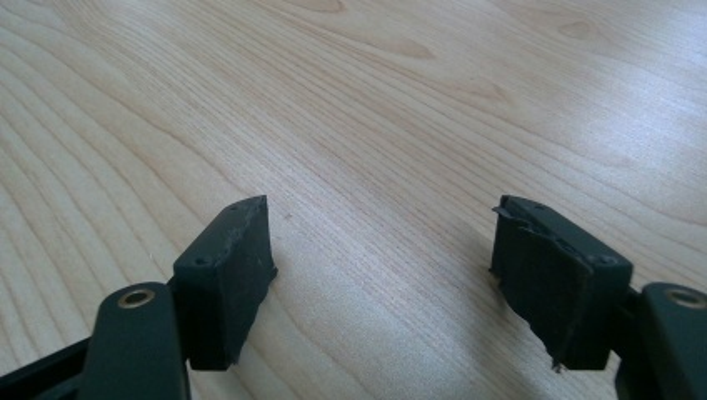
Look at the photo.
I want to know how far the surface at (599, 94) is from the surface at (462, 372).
12.0 centimeters.
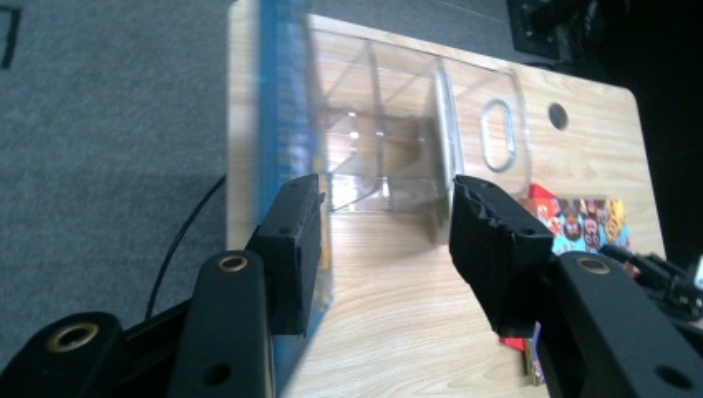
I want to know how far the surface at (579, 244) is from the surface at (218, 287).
62.8 centimeters.
